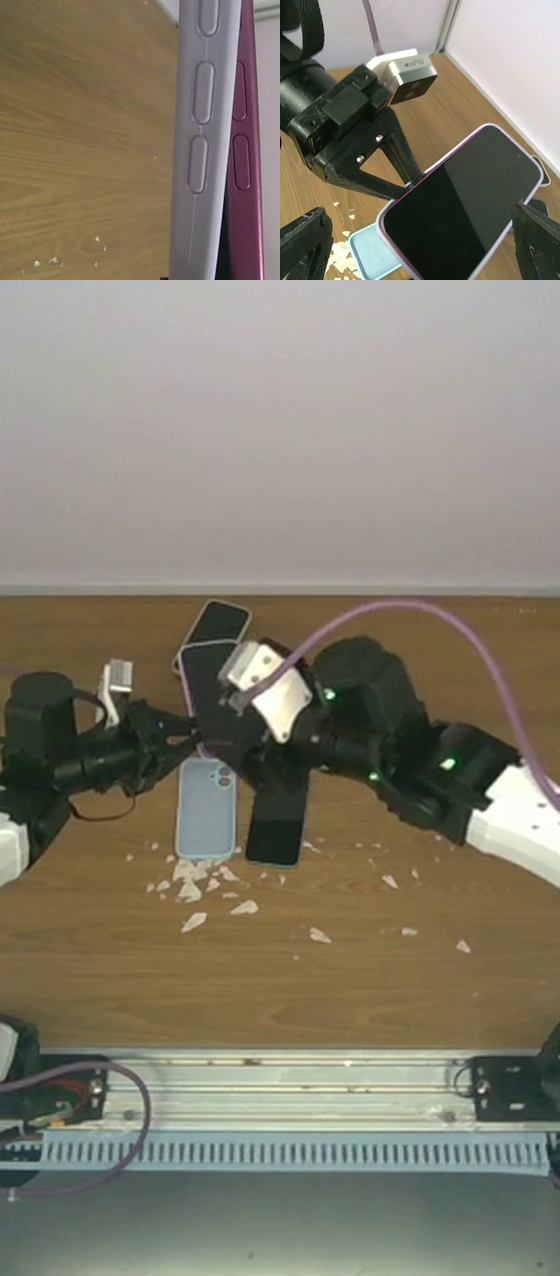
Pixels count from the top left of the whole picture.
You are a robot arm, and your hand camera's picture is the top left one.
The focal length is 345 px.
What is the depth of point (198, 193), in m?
0.070
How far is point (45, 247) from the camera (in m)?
0.347
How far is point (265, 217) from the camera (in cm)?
76.5
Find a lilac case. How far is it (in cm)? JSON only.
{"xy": [198, 142], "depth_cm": 6.8}
